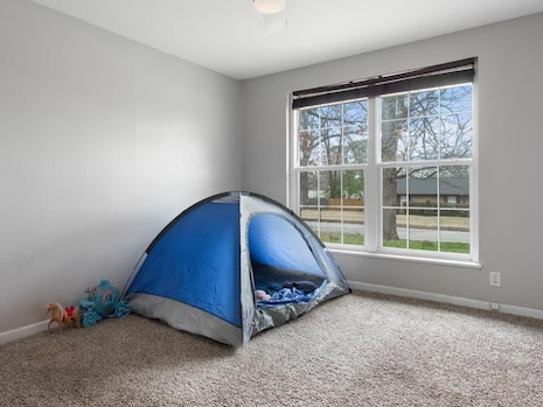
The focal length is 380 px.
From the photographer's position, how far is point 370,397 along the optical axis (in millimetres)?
1736

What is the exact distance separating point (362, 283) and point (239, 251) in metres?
1.49

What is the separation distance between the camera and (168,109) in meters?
3.27

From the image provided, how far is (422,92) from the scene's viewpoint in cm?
320

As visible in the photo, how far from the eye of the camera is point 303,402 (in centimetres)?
168

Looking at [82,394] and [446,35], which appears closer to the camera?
[82,394]

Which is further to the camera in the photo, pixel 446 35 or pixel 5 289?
pixel 446 35

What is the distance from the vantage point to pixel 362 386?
1.83m

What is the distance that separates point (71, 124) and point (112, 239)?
0.90 m

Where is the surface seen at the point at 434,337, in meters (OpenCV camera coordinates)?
(1.00, 0.83, 2.40)

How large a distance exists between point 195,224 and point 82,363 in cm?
115

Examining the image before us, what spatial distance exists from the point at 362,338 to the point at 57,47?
9.08ft

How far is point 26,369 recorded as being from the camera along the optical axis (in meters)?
1.92

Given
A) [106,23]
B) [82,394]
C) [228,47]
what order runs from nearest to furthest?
[82,394] < [106,23] < [228,47]

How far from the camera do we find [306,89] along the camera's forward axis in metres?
3.69

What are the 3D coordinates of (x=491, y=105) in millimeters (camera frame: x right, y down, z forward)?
(1621, -730, 2836)

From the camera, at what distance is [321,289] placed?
10.0ft

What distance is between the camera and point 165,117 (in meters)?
3.24

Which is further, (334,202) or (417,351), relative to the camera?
(334,202)

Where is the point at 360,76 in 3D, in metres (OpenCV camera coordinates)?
(0.79, -1.14, 3.37)

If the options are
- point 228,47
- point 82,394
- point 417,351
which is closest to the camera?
point 82,394

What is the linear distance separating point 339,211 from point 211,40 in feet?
6.29

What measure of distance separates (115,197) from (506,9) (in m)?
3.10
